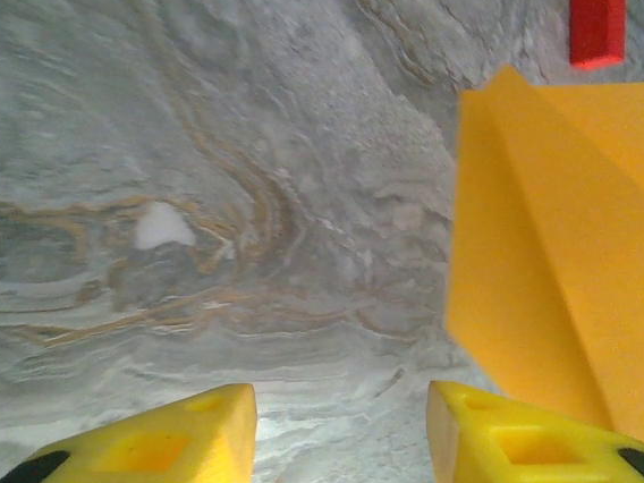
Input: Could you check which is nearer to the camera, the spot at (396, 404) or the spot at (111, 179)?
Output: spot at (111, 179)
Input: Is the spot at (566, 14) in excess of 0.8 metres from the lens? Return a boolean.
Output: false
Input: Estimate how far from the lens the spot at (91, 22) is. Report lengths in m.
Output: 0.152
Input: Is the spot at (58, 79) or the spot at (389, 464) the nearer one?
Output: spot at (58, 79)
Input: Could you check if the spot at (235, 104) is closer to the camera than 0.37 metres? Return a boolean.
Output: true
